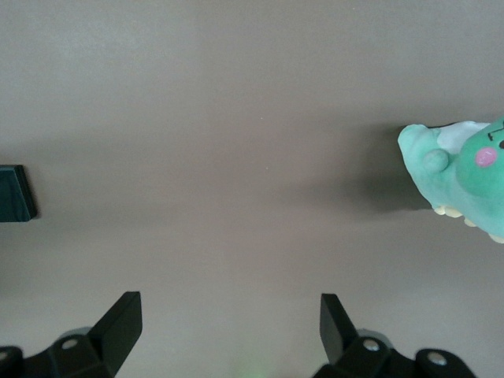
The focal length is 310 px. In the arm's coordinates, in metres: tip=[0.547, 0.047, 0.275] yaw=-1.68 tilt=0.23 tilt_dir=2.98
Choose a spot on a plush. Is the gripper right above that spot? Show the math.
Plush: at (453, 161)
Going straight down, the gripper lands at: (246, 164)
Gap right in the picture ~ 0.222 m
Gap up in the picture ~ 0.030 m
Picture right, in the arm's axes = (cos(yaw), sin(yaw)) = (cos(-1.68), sin(-1.68)) = (-0.109, -0.994)
Picture up, in the arm's axes = (-sin(yaw), cos(yaw)) = (0.994, -0.109)
Move = gap right * picture right + gap up * picture up = 0.222 * (-0.109, -0.994) + 0.030 * (0.994, -0.109) = (0.006, -0.224) m
Goal = tip + move = (0.547, 0.047) + (0.006, -0.224) = (0.553, -0.177) m
Length of the move = sqrt(0.006**2 + (-0.224)**2) = 0.224 m
Lined up (within 0.02 m)? 0.224 >= 0.02, so no
